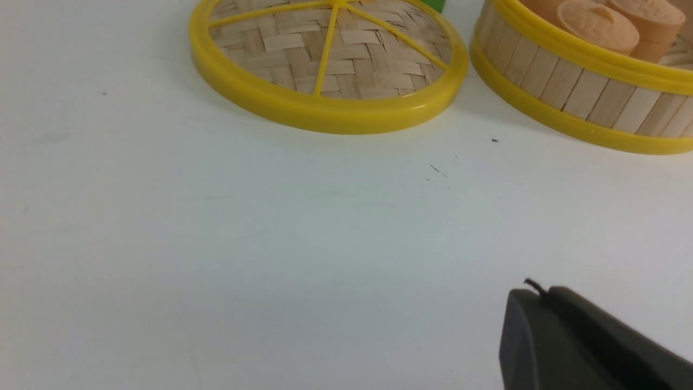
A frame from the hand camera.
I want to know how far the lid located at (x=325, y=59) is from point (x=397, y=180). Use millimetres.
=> Roughly 102mm.
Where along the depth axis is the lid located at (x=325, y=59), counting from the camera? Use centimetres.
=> Roughly 33.8cm.
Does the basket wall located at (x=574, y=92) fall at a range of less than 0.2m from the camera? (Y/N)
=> N.
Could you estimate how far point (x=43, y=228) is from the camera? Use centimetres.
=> Roughly 24.2cm.
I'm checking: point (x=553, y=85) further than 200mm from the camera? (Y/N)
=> Y.
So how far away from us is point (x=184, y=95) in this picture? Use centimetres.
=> Roughly 33.2cm.
